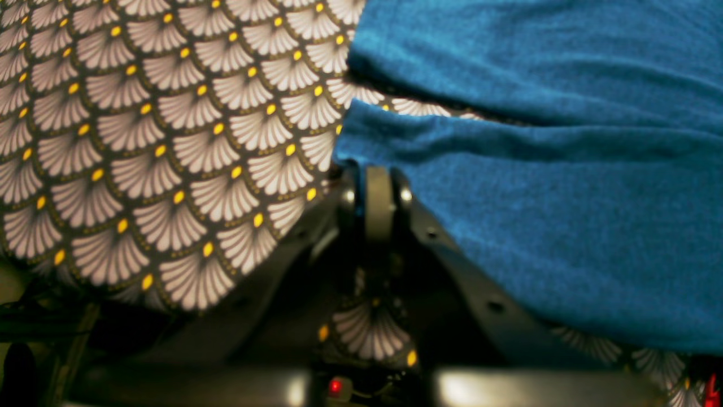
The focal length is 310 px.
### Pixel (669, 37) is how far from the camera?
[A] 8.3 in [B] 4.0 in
A

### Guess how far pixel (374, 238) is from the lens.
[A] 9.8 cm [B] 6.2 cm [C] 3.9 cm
A

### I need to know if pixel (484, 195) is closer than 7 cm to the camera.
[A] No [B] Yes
A

